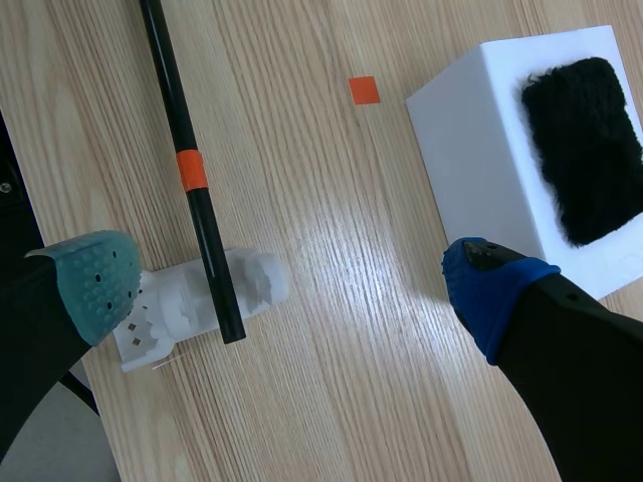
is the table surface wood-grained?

yes, the surface has a light wood grain.

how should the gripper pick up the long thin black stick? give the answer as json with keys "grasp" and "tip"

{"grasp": "pinch it across its narrow width", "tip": "grip near the middle of its length so it stays balanced"}

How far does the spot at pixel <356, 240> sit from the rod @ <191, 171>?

Roughly 11.1 centimeters.

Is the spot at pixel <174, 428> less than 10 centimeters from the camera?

no

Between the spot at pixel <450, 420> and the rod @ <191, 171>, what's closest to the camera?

Pretty sure it's the rod @ <191, 171>.

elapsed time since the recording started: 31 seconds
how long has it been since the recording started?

it's been 31 seconds since the recording started.

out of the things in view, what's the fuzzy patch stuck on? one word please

box

